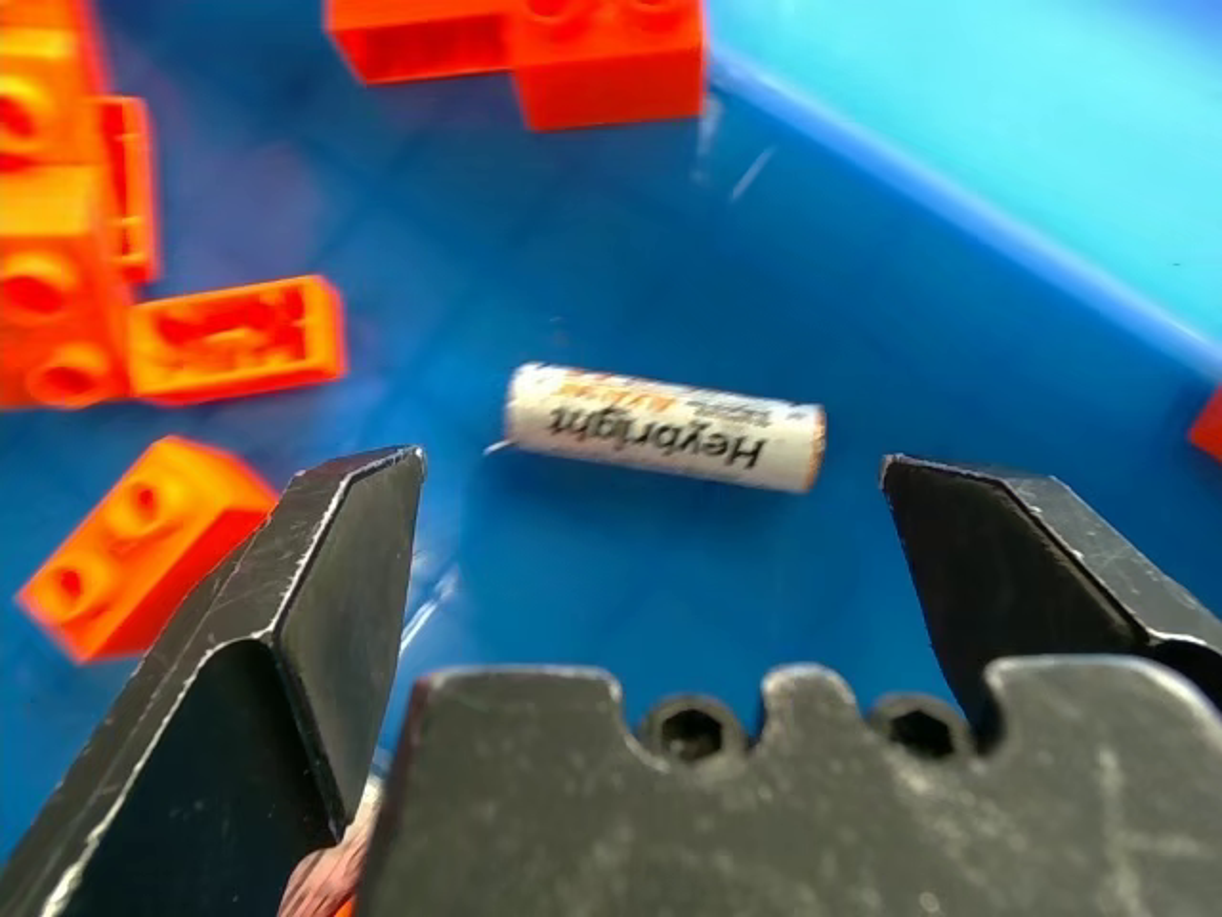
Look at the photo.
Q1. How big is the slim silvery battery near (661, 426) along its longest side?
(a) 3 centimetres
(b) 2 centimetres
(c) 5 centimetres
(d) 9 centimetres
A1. (c)

